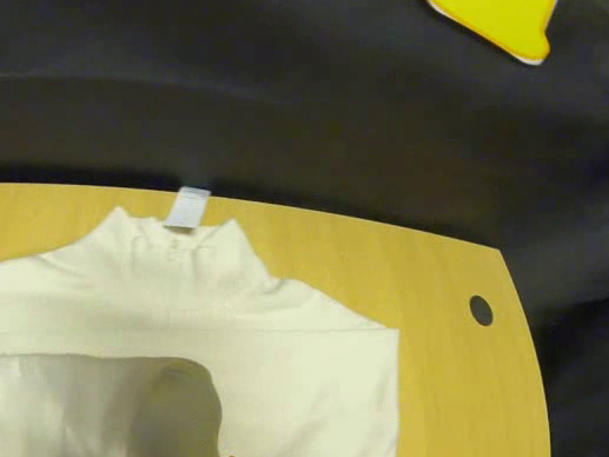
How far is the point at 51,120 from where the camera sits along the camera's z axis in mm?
295

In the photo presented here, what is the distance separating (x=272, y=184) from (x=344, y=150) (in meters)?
0.101

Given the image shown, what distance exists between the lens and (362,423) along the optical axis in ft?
1.090

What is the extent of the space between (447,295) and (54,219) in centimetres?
52.5

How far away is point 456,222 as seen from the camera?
1.851ft

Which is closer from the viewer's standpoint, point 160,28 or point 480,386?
point 160,28

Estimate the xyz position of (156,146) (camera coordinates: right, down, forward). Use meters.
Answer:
(-0.148, -0.104, 0.367)

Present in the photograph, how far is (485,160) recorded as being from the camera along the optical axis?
0.444m

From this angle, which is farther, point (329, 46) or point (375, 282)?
point (375, 282)

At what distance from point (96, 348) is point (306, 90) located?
333 millimetres

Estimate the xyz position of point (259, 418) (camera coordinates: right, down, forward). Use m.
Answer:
(-0.034, 0.189, 0.292)

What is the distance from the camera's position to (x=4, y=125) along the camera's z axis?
277mm

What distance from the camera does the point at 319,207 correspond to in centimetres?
51.0

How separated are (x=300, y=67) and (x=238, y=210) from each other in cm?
22.3

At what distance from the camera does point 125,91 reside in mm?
294

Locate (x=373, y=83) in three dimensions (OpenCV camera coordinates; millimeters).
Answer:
(73, -161, 336)

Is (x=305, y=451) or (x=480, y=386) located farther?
(x=480, y=386)

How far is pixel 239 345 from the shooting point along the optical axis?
338mm

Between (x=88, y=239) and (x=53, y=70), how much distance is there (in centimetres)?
21.1

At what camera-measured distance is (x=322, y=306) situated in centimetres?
40.8

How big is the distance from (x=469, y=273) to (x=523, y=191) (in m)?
0.180
